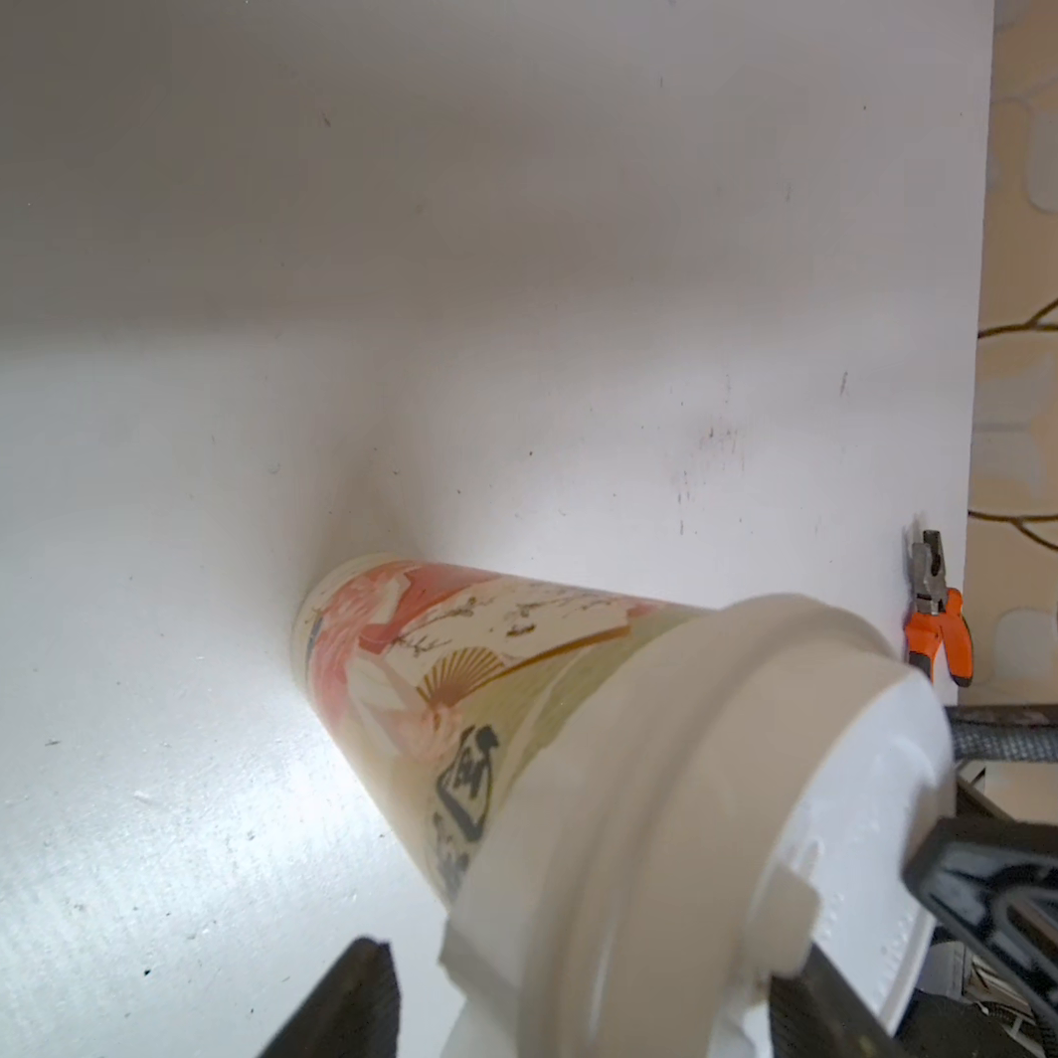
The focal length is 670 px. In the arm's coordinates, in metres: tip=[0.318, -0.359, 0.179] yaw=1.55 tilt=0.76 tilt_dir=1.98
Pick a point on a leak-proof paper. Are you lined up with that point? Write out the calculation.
Leak-proof paper: pixel (490, 934)
Going straight down, the gripper lands at: (583, 973)
Gap right in the picture ≈ -0.012 m
Gap up in the picture ≈ 0.008 m
Picture right, in the arm's axes = (cos(yaw), sin(yaw)) = (cos(1.55), sin(1.55)) = (0.021, 1.000)
Picture up, in the arm's axes = (-sin(yaw), cos(yaw)) = (-1.000, 0.021)
Move = gap right · picture right + gap up · picture up = -0.012 · (0.021, 1.000) + 0.008 · (-1.000, 0.021) = (-0.008, -0.012) m
New position = tip + move = (0.318, -0.359) + (-0.008, -0.012) = (0.310, -0.371) m
Length of the move = √((-0.008)² + (-0.012)²) = 0.014 m
Lined up (within 0.02 m)? 0.014 < 0.02, so yes
